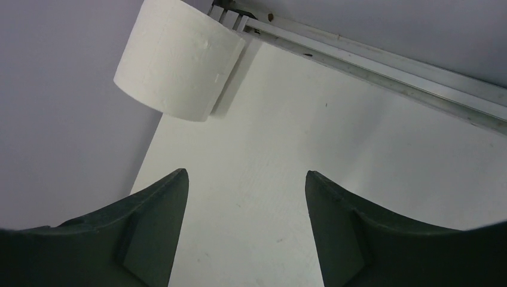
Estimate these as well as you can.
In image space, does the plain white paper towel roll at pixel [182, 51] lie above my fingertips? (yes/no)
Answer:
Yes
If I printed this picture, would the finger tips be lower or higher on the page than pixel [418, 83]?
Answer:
Lower
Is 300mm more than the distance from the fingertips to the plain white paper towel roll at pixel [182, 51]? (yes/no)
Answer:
Yes
